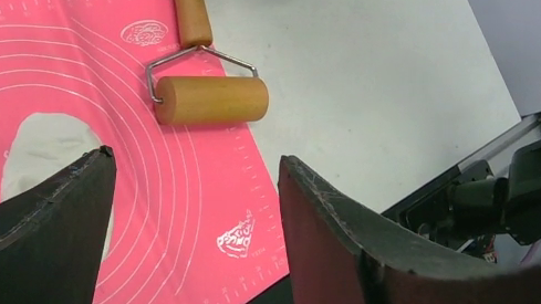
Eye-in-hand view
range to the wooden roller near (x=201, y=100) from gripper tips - 24cm
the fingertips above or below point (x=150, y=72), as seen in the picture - below
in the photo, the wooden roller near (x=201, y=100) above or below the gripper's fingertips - above
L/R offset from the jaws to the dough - left by 11cm
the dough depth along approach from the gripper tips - 12cm
